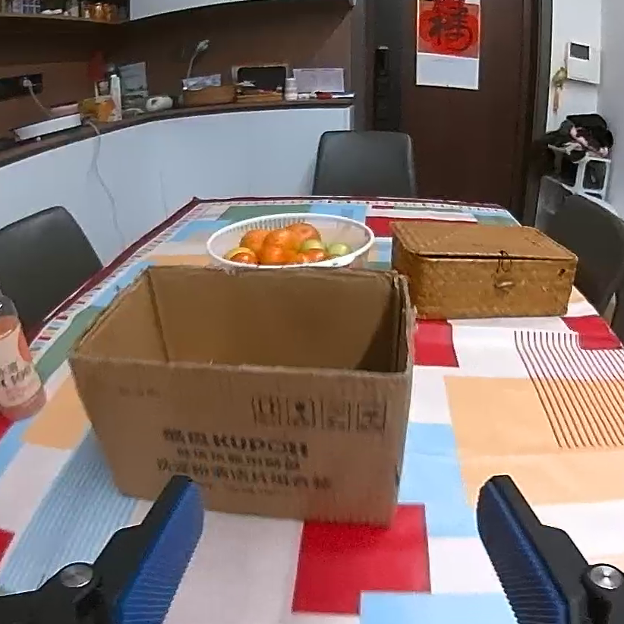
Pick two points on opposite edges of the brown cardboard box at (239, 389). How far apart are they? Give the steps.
Actual size: about 20.2 cm
Edges: (229, 511), (249, 270)
Size in pixels = sqrt((249 - 229)^2 + (511 - 270)^2) = 242 px
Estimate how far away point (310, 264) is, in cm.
60.0
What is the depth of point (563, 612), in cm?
6.7
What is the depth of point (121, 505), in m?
0.358
